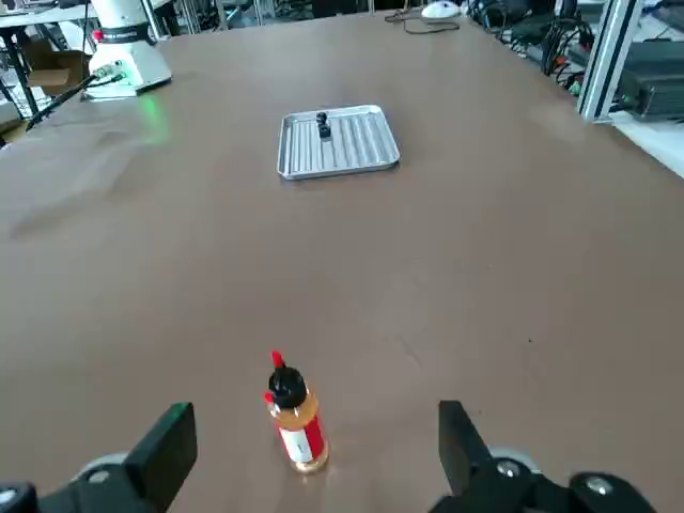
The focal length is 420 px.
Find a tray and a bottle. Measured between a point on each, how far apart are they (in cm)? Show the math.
Tray: pixel (359, 144), depth ≈ 72.3 cm
Bottle: pixel (293, 403), depth ≈ 26.0 cm
Offset across the image ≈ 29.6 cm
Depth offset = 72.3 − 26.0 = 46.3 cm
Distance = √(offset across the image² + depth offset²) = √(29.6² + 46.3²) = 55.0 cm
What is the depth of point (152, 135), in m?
0.865
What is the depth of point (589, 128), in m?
0.702
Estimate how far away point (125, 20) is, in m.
1.012
